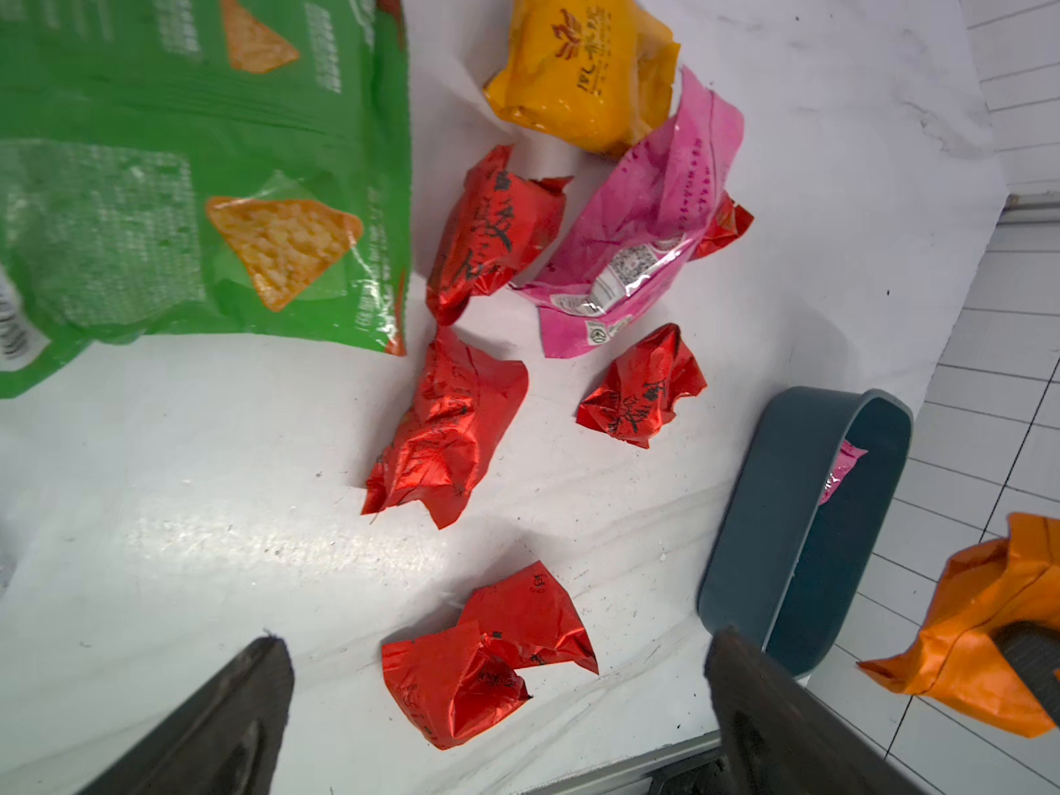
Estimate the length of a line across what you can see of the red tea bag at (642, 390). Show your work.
Real span: about 6.5 cm
Opposite edges: (604, 432), (685, 346)
Span in the image = sqrt((685 - 604)^2 + (432 - 346)^2) = 118 px
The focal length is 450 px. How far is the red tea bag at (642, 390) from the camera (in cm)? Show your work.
Distance from the camera = focal length * real span / span in the image = 450 * 6.5 / 118 = 24.8 cm
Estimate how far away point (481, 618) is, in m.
0.245
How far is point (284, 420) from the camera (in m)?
0.186
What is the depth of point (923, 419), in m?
0.605
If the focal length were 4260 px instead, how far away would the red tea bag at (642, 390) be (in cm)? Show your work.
Distance from the camera = focal length * real span / span in the image = 4260 * 6.5 / 118 = 234.7 cm
